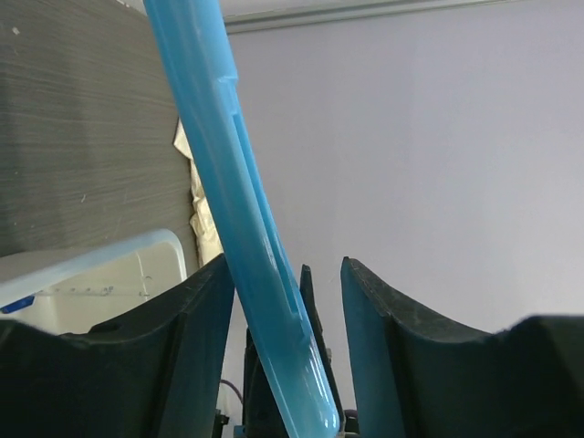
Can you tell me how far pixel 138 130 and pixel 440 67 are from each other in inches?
24.19

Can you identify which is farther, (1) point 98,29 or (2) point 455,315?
(2) point 455,315

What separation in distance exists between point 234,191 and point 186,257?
0.727 metres

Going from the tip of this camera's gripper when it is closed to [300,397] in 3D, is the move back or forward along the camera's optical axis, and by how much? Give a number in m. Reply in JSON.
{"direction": "back", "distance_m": 0.020}

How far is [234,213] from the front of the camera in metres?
0.110

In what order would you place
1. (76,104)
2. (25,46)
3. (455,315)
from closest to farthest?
(25,46)
(76,104)
(455,315)

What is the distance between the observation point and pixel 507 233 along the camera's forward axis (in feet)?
2.577

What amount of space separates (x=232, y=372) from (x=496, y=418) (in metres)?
1.026

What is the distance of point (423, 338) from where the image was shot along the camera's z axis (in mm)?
63

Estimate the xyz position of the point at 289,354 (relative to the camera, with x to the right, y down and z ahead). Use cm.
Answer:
(-0.1, 4.7, 12.5)

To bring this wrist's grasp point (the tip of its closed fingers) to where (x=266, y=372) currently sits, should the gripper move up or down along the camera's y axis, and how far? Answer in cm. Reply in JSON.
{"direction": "down", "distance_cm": 3.8}

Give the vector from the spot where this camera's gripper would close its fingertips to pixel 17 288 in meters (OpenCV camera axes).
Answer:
(-0.167, 0.025, 0.068)

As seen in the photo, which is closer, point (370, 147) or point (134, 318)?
point (134, 318)

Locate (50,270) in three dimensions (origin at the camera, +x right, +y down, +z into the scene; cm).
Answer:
(-16.4, 3.4, 24.1)

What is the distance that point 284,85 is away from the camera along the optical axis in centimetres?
80.3

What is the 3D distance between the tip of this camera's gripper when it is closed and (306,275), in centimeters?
15.2

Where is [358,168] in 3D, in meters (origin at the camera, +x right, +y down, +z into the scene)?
(0.150, -0.118, 0.813)

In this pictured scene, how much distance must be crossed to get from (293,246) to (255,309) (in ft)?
2.488

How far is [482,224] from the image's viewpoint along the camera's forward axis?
791 mm

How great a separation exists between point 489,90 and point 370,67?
251 millimetres

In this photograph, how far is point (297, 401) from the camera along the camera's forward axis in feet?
0.426

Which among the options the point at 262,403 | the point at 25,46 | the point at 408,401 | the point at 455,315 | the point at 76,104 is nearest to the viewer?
the point at 408,401

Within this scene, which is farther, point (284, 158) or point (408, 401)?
point (284, 158)

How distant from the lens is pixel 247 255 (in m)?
0.114

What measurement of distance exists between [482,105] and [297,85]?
0.394 metres

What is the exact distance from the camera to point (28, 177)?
419 mm

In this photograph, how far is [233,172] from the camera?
0.353 feet
